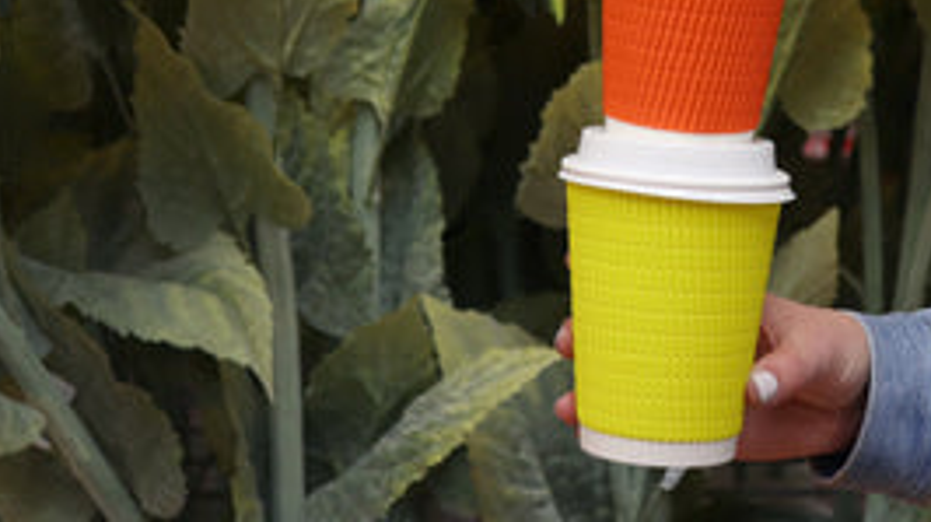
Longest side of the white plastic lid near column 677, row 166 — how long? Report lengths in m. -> approximately 0.09 meters
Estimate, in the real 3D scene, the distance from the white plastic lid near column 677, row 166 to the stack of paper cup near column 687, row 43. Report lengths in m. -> approximately 0.05 meters
